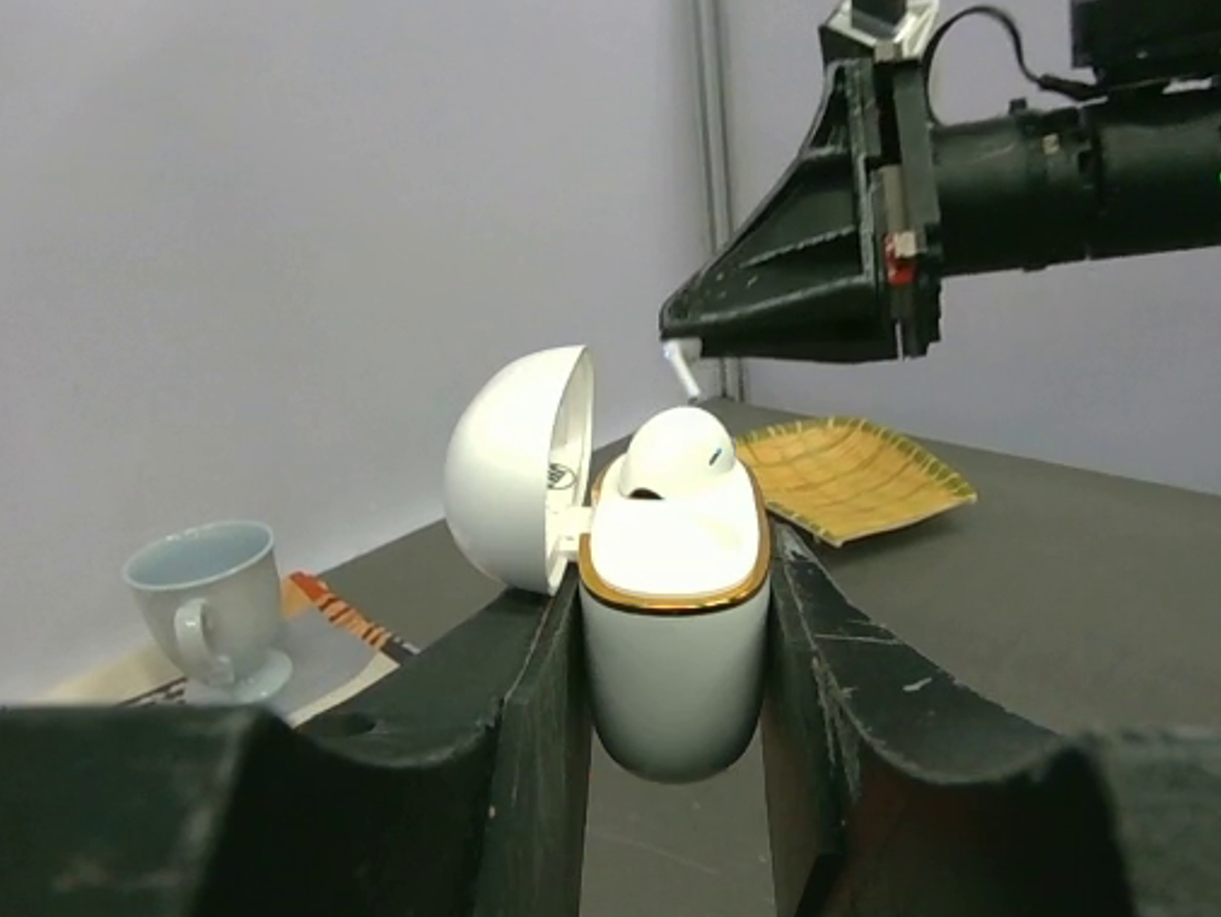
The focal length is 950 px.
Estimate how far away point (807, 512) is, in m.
0.712
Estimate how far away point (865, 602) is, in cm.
63.0
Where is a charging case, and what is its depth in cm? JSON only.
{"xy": [672, 568], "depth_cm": 10.6}
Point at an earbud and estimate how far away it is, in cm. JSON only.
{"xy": [684, 450], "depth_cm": 12.2}
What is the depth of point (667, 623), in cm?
10.2
